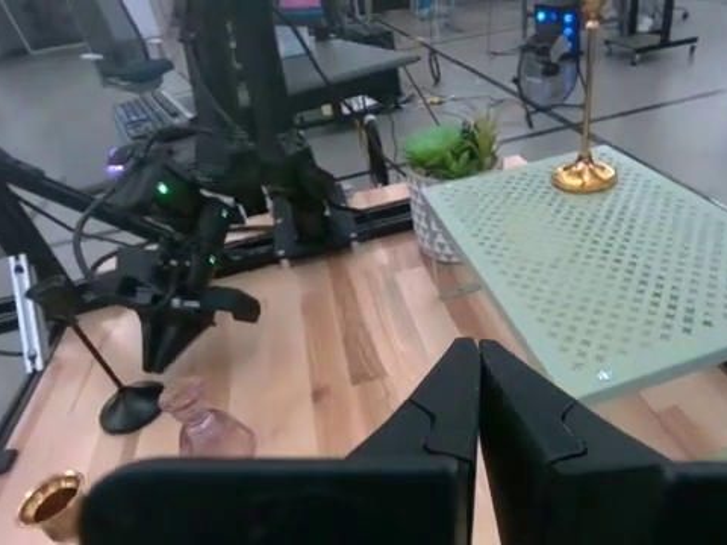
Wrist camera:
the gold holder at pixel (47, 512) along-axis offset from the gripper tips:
11.1 centimetres
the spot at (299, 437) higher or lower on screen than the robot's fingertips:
lower
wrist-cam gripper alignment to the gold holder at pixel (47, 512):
left by 22.3 centimetres, down by 16.3 centimetres
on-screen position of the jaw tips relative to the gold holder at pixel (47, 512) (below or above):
above
